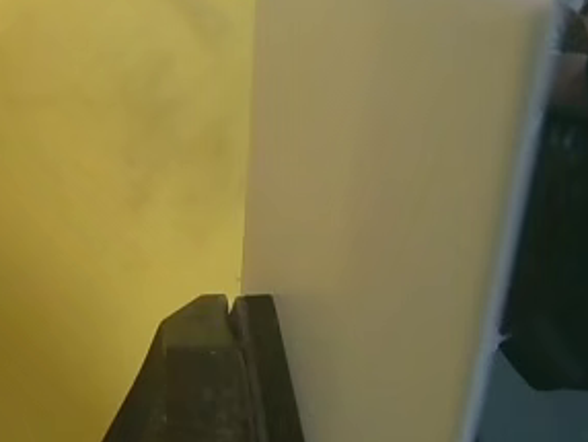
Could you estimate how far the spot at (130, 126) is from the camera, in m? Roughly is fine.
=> 0.17
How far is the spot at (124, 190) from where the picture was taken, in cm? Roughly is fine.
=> 17
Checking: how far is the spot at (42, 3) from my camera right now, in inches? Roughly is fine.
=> 7
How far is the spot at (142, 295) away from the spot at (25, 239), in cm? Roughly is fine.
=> 3
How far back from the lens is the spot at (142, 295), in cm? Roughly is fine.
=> 16
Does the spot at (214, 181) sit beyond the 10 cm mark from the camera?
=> Yes
